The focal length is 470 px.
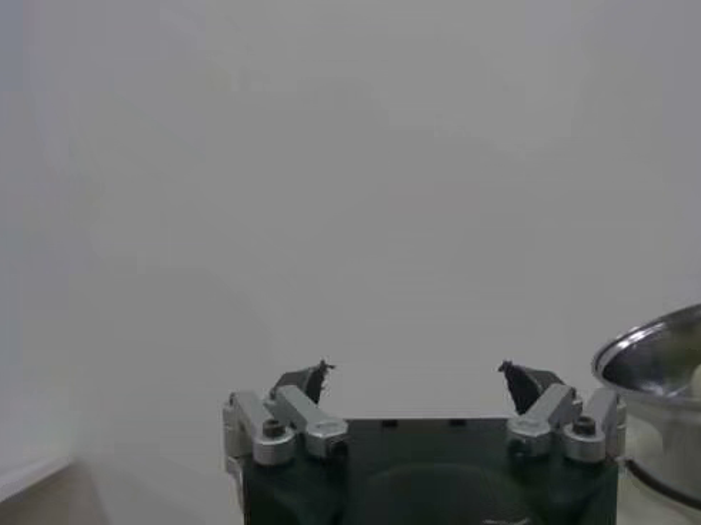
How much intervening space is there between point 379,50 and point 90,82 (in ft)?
1.391

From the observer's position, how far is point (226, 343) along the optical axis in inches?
27.79

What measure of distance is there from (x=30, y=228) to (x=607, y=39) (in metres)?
0.884

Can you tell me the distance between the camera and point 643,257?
0.639 meters

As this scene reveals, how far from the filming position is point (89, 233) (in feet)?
2.382

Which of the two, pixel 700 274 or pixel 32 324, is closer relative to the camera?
pixel 700 274

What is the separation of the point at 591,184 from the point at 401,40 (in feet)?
1.112

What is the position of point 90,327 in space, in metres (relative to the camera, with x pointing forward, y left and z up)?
(0.732, 0.386, -0.097)

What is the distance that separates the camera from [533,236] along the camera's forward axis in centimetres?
65.0

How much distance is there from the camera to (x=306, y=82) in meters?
0.677

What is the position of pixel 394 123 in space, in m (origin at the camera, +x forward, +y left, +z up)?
(0.665, -0.064, 0.197)

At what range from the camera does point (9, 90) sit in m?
0.731

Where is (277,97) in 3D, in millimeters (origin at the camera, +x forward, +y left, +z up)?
(683, 103, 236)

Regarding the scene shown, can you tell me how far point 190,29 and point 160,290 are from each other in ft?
1.245

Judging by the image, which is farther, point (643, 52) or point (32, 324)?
point (32, 324)

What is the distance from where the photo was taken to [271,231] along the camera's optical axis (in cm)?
69.2

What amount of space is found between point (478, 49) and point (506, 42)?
39 millimetres

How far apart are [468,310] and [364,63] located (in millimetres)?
381

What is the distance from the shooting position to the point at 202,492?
2.357 ft

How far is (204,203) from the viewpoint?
702 millimetres

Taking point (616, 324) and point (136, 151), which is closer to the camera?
point (616, 324)
